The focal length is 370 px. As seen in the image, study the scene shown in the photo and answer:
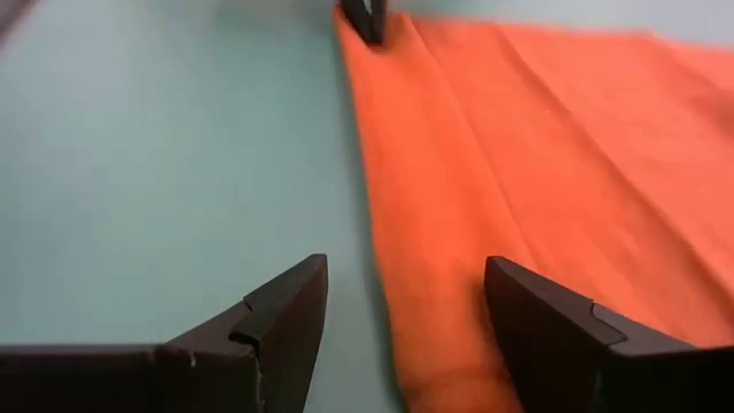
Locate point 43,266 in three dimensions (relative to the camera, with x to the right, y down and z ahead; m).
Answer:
(-0.101, 0.018, 0.113)

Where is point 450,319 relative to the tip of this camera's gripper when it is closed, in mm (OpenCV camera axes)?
(14, 15, 2)

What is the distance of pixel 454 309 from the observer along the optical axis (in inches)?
4.46

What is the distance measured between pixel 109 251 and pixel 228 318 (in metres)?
0.080

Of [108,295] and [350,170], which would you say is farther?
[350,170]

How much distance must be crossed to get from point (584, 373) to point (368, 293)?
0.068 m

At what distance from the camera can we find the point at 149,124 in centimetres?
16.0

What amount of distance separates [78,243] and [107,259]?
13 millimetres

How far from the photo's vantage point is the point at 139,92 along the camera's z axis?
17.2 centimetres

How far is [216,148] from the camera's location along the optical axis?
0.156m

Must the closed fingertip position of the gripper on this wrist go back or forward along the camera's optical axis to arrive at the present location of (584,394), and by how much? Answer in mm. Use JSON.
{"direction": "back", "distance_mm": 46}

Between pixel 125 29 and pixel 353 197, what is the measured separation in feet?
0.565

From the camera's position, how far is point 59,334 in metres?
0.102

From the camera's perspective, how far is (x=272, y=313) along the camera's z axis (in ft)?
0.224

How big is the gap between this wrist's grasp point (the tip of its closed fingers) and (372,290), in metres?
0.017

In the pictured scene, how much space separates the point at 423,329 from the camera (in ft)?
0.358

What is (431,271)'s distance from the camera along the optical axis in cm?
12.1

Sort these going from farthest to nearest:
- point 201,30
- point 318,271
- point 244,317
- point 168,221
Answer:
1. point 201,30
2. point 168,221
3. point 318,271
4. point 244,317

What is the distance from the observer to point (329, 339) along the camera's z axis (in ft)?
0.361

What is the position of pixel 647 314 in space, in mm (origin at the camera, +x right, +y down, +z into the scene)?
(95, 36, 125)

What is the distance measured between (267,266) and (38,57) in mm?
165

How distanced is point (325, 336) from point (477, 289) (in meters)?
0.050

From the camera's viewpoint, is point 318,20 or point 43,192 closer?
point 43,192

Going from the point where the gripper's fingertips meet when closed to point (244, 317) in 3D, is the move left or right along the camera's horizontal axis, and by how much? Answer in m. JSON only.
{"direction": "left", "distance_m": 0.033}

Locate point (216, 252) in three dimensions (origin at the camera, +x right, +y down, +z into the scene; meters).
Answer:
(-0.051, 0.015, 0.125)

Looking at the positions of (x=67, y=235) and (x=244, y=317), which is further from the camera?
(x=67, y=235)

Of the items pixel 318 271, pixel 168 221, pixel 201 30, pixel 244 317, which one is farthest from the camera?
pixel 201 30
